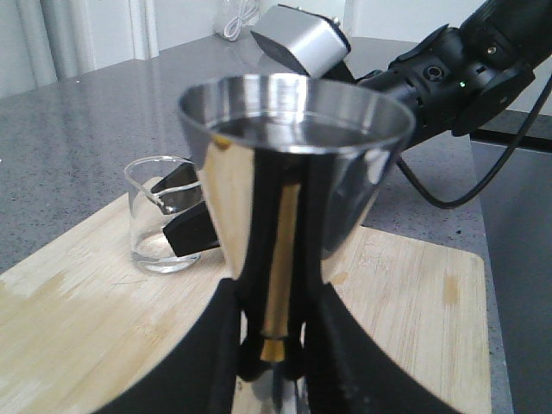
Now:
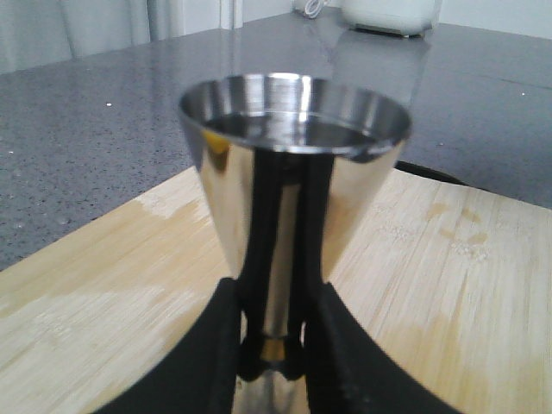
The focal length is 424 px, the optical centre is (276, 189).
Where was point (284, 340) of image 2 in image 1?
on the gripper
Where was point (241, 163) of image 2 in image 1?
moved
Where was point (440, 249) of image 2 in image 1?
hidden
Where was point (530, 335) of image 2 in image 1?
hidden
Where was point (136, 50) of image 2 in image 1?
[39, 91]
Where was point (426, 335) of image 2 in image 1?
hidden
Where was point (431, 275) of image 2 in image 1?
hidden
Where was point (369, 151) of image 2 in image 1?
moved
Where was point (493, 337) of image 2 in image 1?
hidden
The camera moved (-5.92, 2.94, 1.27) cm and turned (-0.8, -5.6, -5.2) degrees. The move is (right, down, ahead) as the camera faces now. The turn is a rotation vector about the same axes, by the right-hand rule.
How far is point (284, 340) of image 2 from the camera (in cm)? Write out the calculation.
Same point in image 1: it moves with the camera, so can't triangulate
Estimated depth ≈ 9.4 cm
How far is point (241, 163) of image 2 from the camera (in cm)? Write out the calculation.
Same point in image 1: it moved, so can't triangulate
Estimated depth ≈ 6.8 cm
